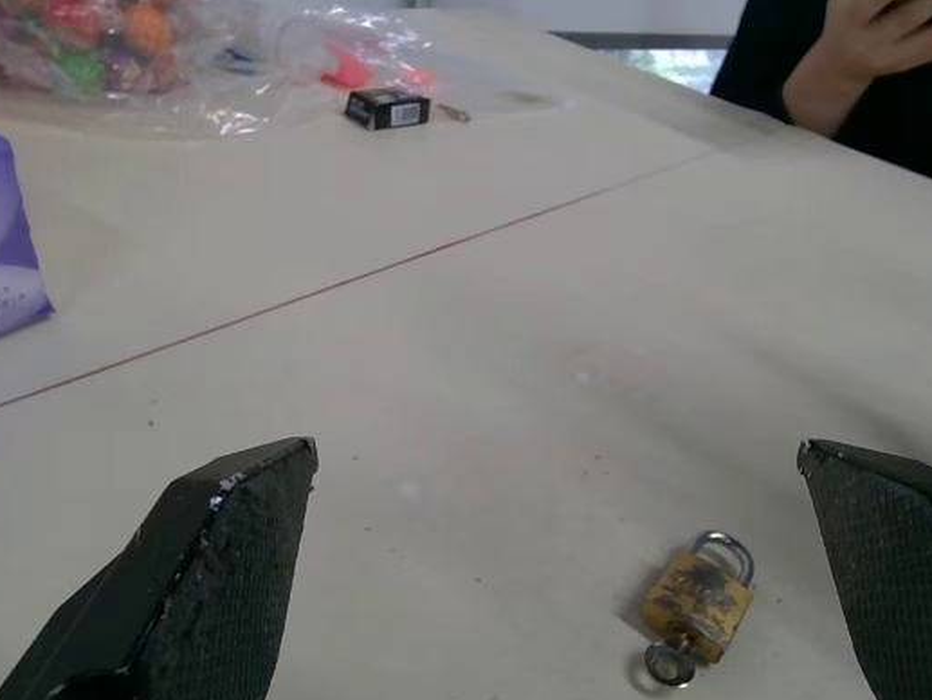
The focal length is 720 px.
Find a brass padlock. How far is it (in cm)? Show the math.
Position in the image: (696, 605)
Edges: (652, 588), (735, 630)
Apparent span = sqrt((735 - 652)^2 + (630 - 588)^2) = 93 px
Real span: about 2.3 cm
Depth = focal length * real span / apparent span = 720 * 2.3 / 93 = 17.8 cm
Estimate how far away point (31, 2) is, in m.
0.33
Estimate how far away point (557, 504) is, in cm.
21.1
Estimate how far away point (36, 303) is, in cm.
22.7
